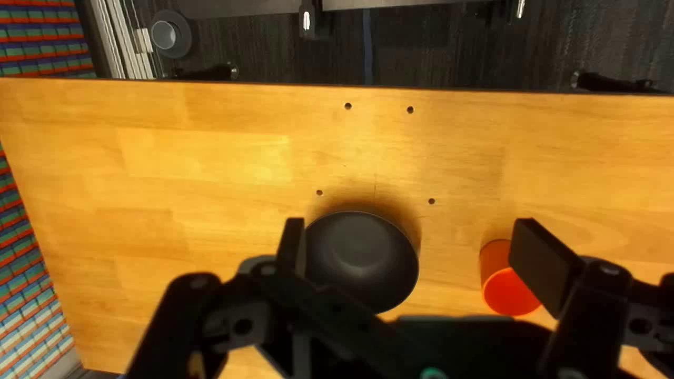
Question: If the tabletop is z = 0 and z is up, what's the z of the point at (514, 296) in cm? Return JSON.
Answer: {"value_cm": 5.1}

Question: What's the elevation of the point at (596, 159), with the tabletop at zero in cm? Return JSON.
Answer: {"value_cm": 0.0}

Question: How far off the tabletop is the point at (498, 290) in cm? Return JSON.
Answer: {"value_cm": 4.6}

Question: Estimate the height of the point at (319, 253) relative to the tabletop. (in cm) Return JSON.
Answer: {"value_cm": 2.2}

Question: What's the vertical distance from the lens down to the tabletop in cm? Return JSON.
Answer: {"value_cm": 50.3}

